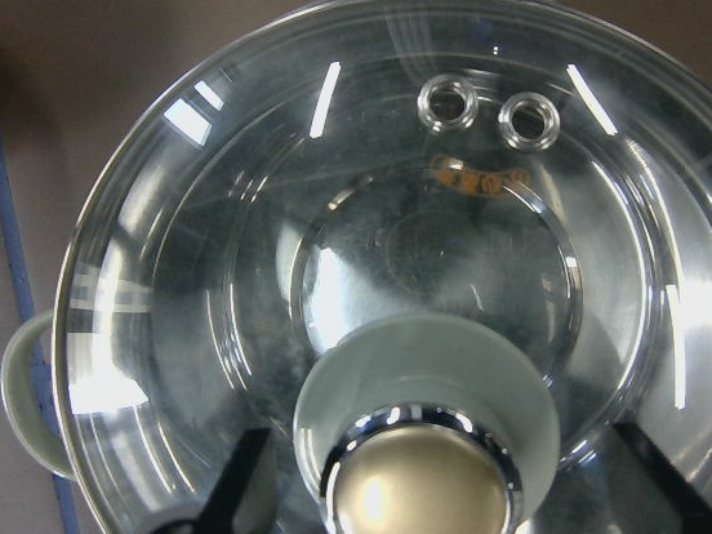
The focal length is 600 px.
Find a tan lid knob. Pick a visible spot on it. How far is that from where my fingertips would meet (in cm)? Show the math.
Where the fingertips would meet: pixel (436, 444), depth ≈ 16.0 cm
Tan lid knob: pixel (421, 479), depth ≈ 13.1 cm
Ahead = object depth − fingertip depth = 13.1 − 16.0 = -2.9 cm
Right of the fingertips ≈ -0.5 cm
Down from the fingertips ≈ -0.3 cm
Straight-line distance = √(ahead² + right² + down²) = √((-2.9)² + (-0.5)² + (-0.3)²) = 3.0 cm
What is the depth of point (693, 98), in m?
0.17
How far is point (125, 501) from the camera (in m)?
0.21
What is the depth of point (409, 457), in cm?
13.2
